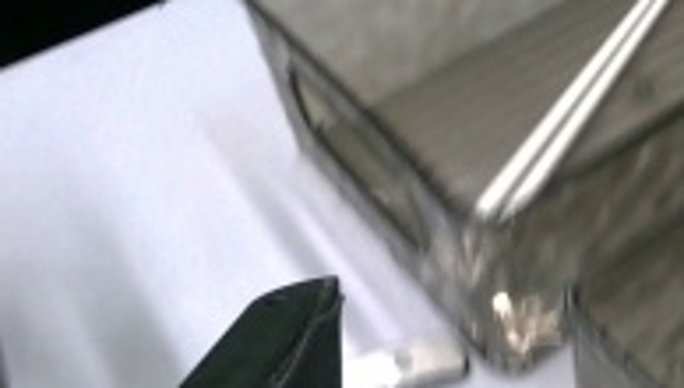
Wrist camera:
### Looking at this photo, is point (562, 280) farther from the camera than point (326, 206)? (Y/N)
N

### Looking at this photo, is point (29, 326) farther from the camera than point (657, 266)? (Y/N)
Y

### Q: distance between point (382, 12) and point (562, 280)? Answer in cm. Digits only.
15.7

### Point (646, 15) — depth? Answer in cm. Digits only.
34.5

